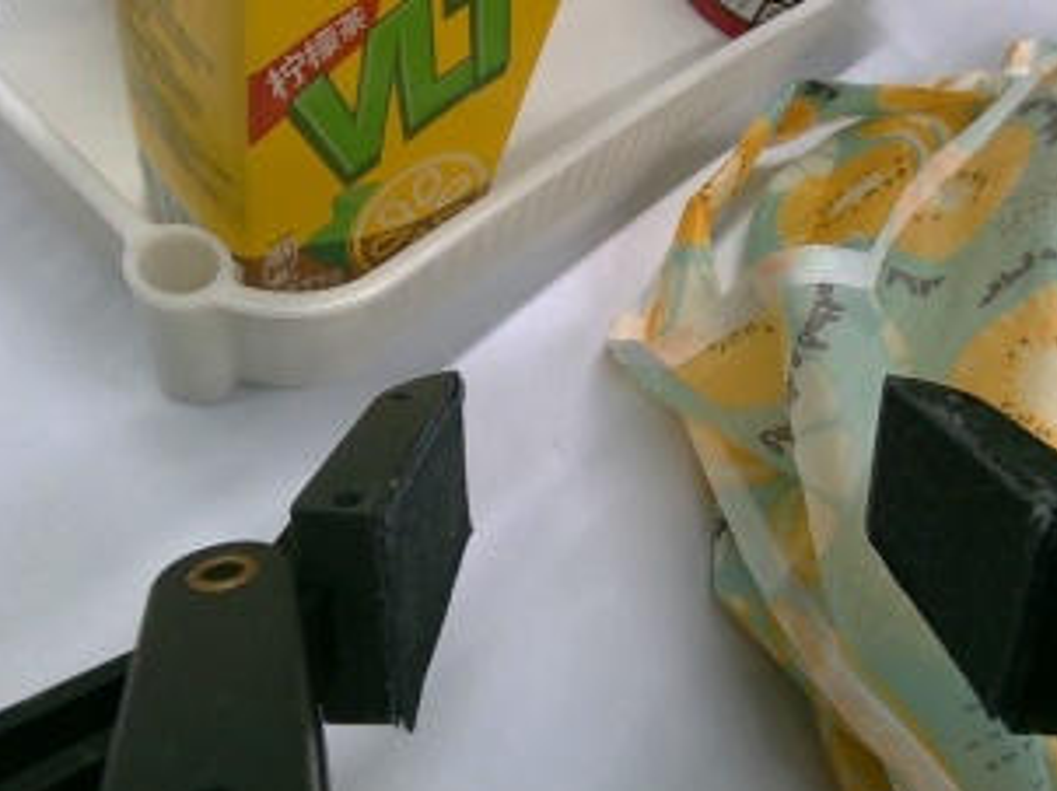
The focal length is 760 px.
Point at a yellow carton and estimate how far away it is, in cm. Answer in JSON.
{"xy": [323, 110], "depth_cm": 12.5}
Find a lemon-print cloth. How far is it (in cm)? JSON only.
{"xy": [1044, 236], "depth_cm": 15.5}
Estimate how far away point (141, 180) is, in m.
0.171
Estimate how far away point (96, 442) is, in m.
0.146
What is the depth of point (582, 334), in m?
0.198
